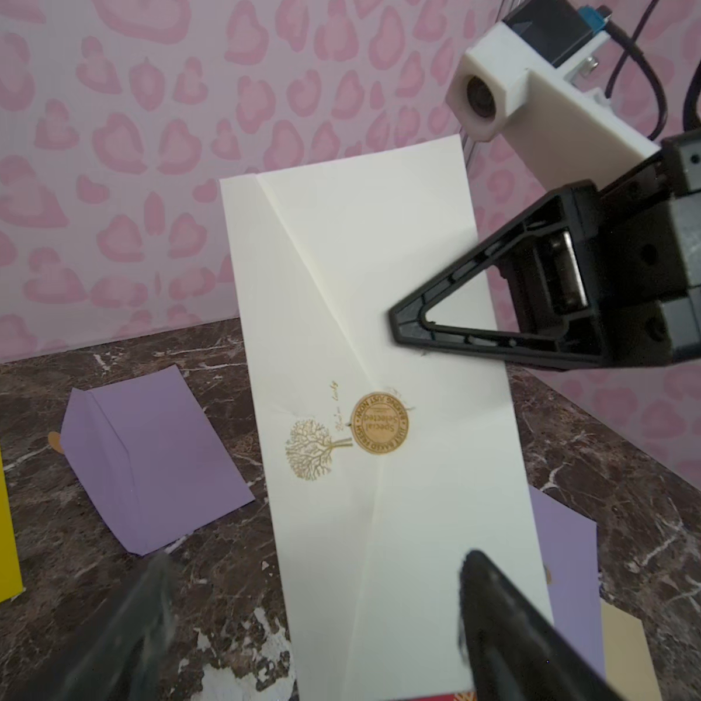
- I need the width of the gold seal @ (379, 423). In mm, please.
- 25mm
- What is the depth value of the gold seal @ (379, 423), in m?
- 0.168m
